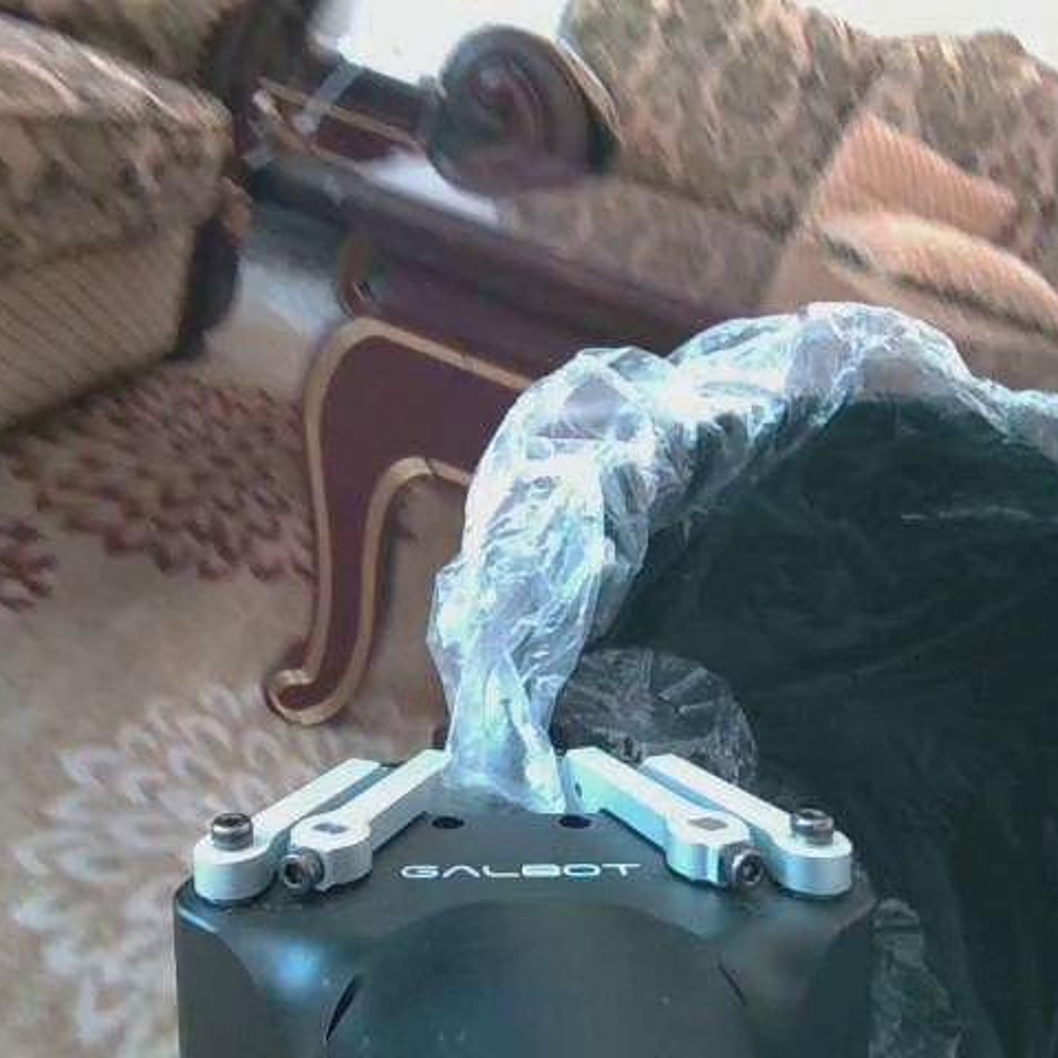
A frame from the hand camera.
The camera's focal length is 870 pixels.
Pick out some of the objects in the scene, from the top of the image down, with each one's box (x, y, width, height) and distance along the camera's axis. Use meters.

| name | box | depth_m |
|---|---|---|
| striped beige pillow | [805, 115, 211, 125] | 2.037 |
| dark wooden table | [264, 154, 455, 571] | 0.647 |

